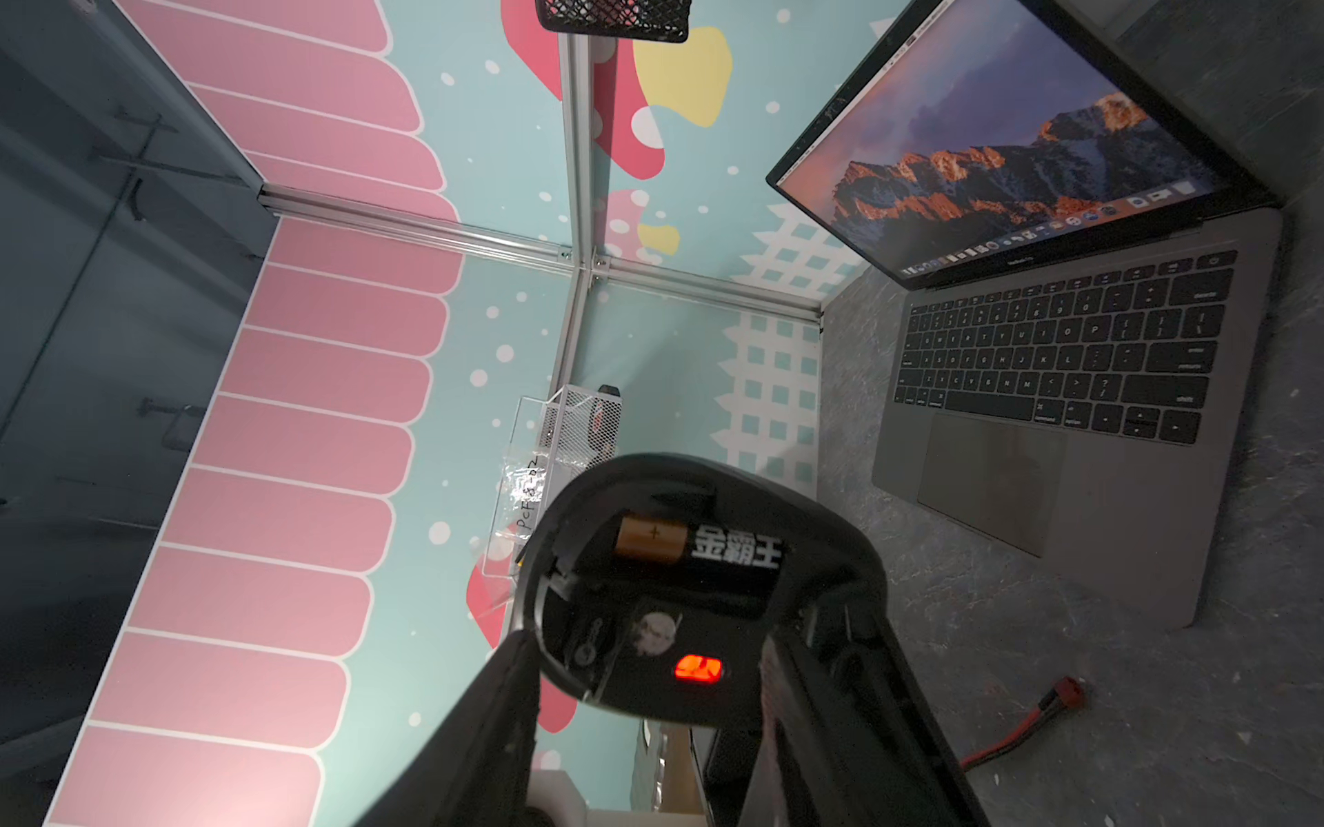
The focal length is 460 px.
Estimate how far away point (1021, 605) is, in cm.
34.7
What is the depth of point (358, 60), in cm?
52.6
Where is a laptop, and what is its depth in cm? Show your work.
Pixel: (1073, 231)
Opposite edges: (926, 508), (1138, 75)
Apparent size = sqrt((1138 - 926)^2 + (508 - 75)^2) = 482 px
True size: about 33.9 cm
Distance = focal length * true size / apparent size = 460 * 33.9 / 482 = 32.4 cm
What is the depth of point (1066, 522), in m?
0.323
